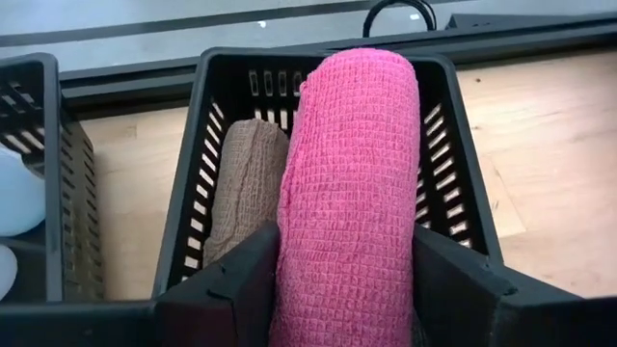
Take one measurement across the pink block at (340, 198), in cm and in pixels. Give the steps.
Actual span ~ 4.1 cm
Edge pixels: (281, 195), (415, 202)
Apparent span = sqrt((415 - 281)**2 + (202 - 195)**2) = 134 px
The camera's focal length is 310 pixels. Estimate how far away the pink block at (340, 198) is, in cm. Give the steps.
Distance = focal length * actual span / apparent span = 310 * 4.1 / 134 = 9.5 cm
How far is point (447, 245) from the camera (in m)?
0.084
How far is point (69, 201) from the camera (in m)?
0.119
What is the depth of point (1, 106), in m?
0.137
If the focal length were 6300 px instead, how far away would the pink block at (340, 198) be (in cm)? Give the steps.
Distance = focal length * actual span / apparent span = 6300 * 4.1 / 134 = 192.8 cm
